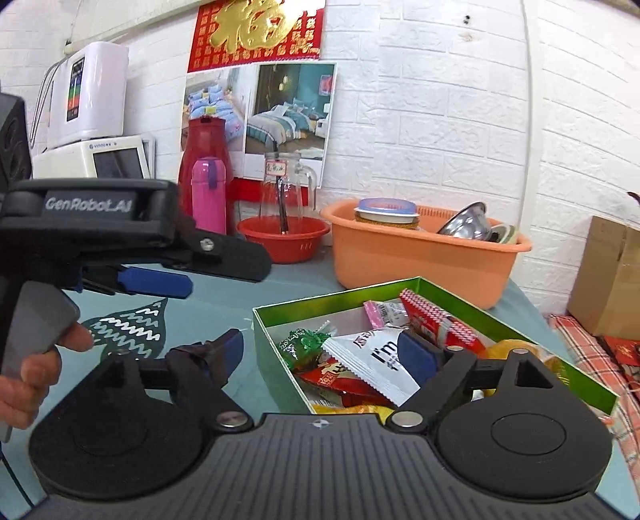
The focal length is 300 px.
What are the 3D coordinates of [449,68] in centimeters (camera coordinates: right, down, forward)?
(27.4, -41.8, 50.6)

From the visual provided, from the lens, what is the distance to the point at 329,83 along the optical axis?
561 millimetres

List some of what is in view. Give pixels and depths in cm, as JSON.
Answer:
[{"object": "orange basin", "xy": [424, 260], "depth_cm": 39.1}, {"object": "red packet", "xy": [440, 324], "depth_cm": 22.8}, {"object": "green box", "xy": [280, 360], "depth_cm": 20.3}, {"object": "white packet", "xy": [368, 360], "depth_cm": 19.4}, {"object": "red basket", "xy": [283, 239], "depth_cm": 53.9}]

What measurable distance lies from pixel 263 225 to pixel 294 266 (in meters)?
0.13

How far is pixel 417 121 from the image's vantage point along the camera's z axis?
56.8 centimetres

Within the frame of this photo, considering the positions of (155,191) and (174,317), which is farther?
(174,317)

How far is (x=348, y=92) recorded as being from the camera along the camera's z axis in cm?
58.1

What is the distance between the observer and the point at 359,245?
42.1cm

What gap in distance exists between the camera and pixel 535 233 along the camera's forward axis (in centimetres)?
56.9

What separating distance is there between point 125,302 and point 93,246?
0.39m

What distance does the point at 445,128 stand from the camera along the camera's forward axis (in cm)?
55.7

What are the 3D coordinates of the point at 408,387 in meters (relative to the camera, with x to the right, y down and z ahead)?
(0.054, 0.081, 0.173)

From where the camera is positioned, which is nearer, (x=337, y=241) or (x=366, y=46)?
(x=337, y=241)

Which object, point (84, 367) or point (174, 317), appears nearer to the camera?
point (84, 367)

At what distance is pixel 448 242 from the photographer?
0.35 metres

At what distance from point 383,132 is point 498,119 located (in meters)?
0.27

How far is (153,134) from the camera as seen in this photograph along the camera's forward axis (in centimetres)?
72.0

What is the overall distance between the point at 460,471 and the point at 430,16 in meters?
0.76
